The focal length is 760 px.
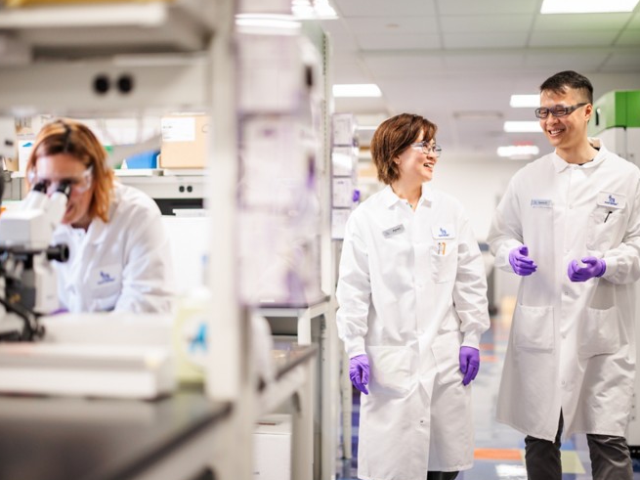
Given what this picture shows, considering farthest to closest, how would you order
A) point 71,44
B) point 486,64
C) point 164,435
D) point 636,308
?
point 486,64, point 636,308, point 71,44, point 164,435

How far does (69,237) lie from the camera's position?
2529 mm

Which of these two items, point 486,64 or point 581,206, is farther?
point 486,64

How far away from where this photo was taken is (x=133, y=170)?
3619 millimetres

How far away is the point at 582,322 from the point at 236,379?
1866mm

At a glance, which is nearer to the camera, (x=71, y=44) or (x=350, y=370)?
(x=71, y=44)

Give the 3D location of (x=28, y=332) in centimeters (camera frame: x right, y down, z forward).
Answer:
(-63, 20, 166)

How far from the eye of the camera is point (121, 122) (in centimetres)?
228

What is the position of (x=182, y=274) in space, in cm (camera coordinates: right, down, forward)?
(-59, 15, 327)

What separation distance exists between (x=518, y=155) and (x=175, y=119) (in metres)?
11.5

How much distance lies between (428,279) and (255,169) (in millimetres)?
1410

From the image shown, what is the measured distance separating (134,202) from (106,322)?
902 mm

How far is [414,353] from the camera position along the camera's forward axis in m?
2.73

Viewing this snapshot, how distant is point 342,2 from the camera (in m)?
5.63

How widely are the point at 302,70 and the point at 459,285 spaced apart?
5.07ft

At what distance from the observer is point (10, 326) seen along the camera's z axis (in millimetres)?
1663

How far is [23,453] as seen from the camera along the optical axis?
105 centimetres

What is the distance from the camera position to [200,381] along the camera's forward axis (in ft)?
4.84

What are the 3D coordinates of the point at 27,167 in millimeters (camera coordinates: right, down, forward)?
(-852, -211, 2225)

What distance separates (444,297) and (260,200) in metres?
1.39

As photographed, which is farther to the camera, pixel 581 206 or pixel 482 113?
pixel 482 113

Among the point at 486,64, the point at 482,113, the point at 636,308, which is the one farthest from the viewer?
the point at 482,113

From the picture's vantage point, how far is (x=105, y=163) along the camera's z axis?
2.31 metres
